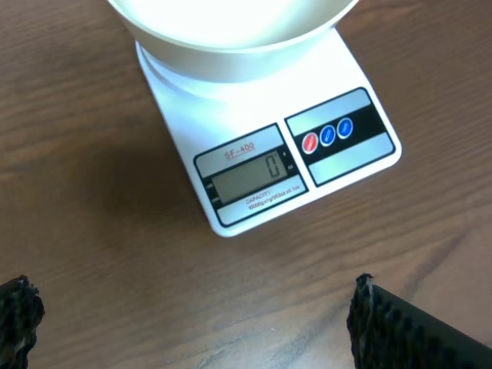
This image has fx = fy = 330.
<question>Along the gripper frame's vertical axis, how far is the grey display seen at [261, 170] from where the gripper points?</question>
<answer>down: 0.023 m</answer>
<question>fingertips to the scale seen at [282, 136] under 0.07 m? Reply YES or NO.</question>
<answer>NO</answer>
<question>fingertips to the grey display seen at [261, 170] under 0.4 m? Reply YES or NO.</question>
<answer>YES</answer>
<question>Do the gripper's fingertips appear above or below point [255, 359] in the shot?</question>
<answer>above</answer>
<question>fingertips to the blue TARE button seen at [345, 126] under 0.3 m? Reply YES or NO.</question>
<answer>YES</answer>
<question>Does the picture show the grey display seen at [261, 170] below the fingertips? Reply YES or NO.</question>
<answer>NO</answer>
